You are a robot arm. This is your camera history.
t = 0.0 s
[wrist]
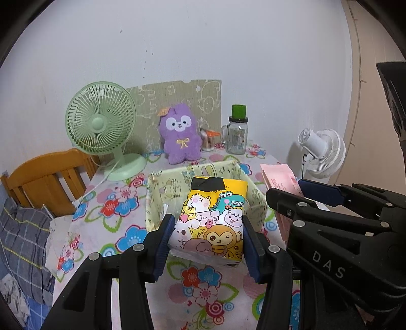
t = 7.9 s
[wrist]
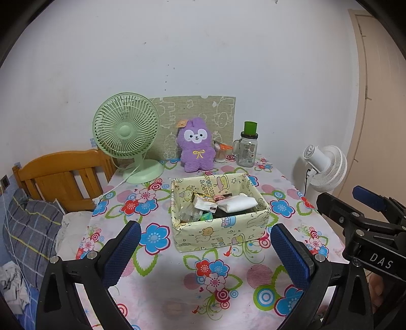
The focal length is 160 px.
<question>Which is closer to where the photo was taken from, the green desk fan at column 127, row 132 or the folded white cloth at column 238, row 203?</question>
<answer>the folded white cloth</answer>
